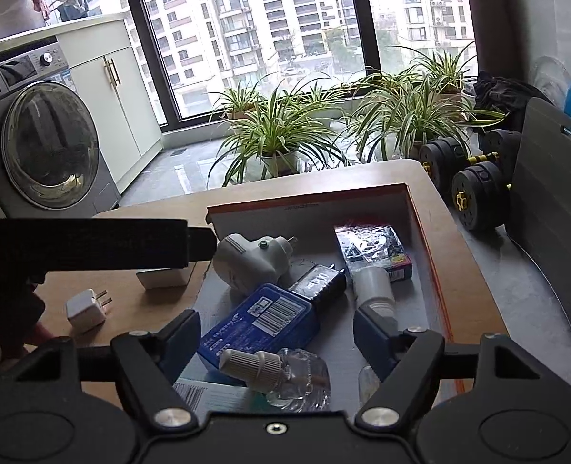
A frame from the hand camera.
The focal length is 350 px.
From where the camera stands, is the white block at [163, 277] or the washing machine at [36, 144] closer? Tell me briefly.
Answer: the white block
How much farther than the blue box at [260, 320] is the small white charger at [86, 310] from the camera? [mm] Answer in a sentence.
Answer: It's 64 millimetres farther away.
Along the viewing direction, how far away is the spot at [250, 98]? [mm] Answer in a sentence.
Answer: The camera is 1756 millimetres from the spot at [250, 98].
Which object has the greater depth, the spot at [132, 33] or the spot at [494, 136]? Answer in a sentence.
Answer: The spot at [132, 33] lies farther out.
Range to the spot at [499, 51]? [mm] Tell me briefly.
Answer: Roughly 1339 millimetres from the viewpoint.
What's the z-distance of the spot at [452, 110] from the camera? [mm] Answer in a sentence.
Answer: The depth is 1216 millimetres.
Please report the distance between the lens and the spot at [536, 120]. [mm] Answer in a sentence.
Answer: Its depth is about 699 millimetres.
